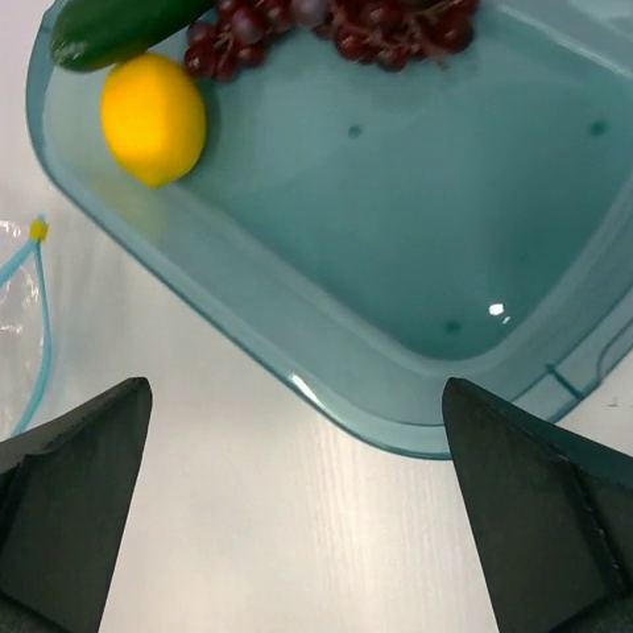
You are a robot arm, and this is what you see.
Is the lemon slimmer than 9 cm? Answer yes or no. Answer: Yes.
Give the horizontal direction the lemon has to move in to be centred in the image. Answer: Right.
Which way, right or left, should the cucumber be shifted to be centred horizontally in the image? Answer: Right.
